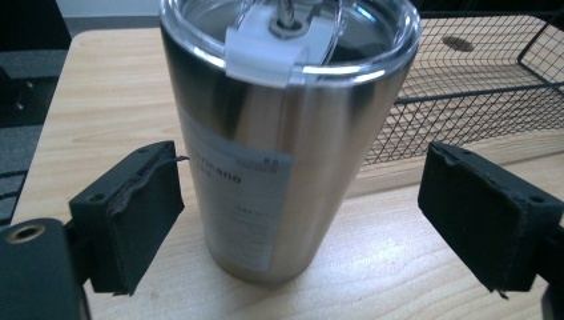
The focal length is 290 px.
Operator: Estimate the camera's range to the upright steel tumbler near <286, 140>. Answer in a sentence.
Robot: The camera is 8.7cm from the upright steel tumbler near <286, 140>.
Operator: What's the distance to the point at <205, 71> from the camera position? Answer in a sentence.
Robot: Its depth is about 7.7cm.
Operator: Hey, which is nearer the camera, the point at <278, 68> or the desk near <105, 100>? Tell me briefly.
Robot: Going with the point at <278, 68>.
Operator: Which is the closer of the two, the point at <160, 111> or the point at <353, 176>? Tell me briefly.
Robot: The point at <353, 176>, by the look of it.
Operator: In this picture, how far from the camera is the point at <196, 36>? Tell me briefly.
Robot: Roughly 7.8cm from the viewpoint.
Operator: Give the 3D distance separating the desk near <105, 100> and the upright steel tumbler near <286, 140>. Tell me briefly.
Robot: Estimated: 28.2cm.
